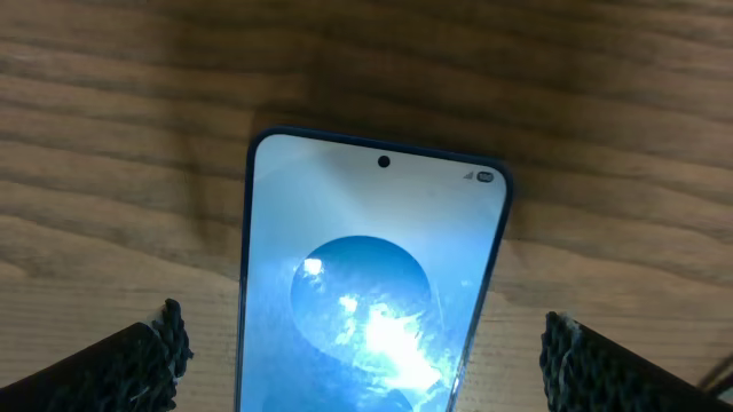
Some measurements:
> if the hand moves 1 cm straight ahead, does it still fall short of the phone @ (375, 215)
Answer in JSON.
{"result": true}
